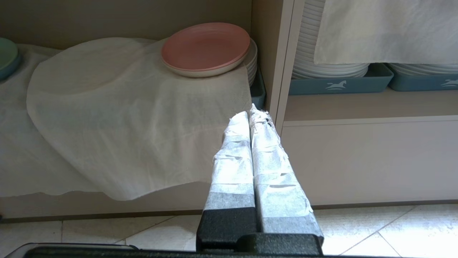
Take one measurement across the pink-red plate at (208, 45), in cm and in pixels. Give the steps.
True size: about 19.0 cm
Edge pixels: (161, 54), (249, 39)
Size in pixels = sqrt((249 - 161)^2 + (54 - 39)^2) = 89 px
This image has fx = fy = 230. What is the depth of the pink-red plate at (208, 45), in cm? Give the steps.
Distance from the camera = focal length * true size / size in pixels = 230 * 19.0 / 89 = 49.1 cm
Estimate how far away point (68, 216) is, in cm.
73.1
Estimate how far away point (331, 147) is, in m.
0.517
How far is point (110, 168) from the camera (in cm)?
50.6
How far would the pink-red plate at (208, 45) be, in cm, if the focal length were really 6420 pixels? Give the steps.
Distance from the camera = focal length * true size / size in pixels = 6420 * 19.0 / 89 = 1370.6 cm
